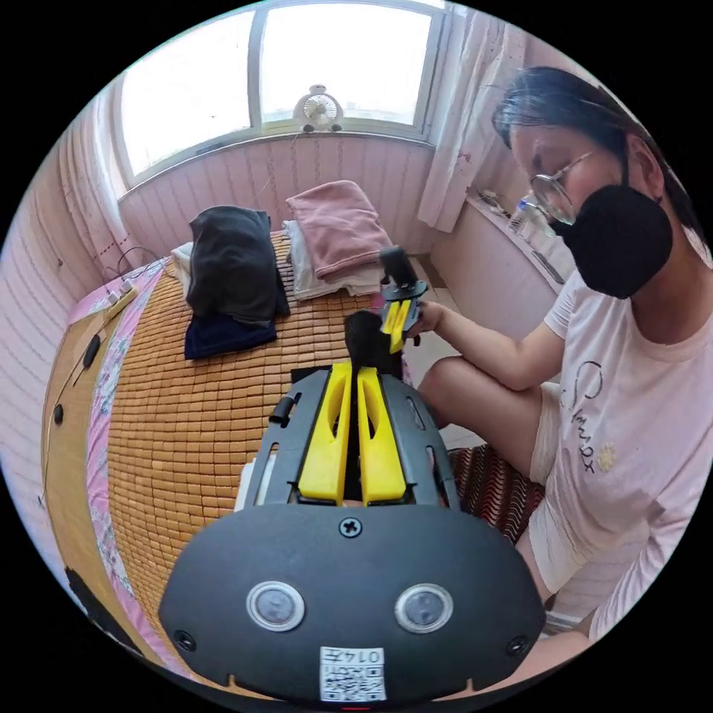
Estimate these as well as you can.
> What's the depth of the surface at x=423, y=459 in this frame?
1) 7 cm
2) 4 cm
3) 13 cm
1
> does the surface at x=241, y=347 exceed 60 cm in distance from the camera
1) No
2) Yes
1
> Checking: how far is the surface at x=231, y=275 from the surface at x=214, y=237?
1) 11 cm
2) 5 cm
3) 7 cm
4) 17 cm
1
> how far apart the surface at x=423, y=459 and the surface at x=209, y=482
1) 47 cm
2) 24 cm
1
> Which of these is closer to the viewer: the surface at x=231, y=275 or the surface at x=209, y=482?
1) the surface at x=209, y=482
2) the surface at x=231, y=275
1
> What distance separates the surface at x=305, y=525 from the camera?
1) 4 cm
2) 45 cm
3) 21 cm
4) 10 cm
1
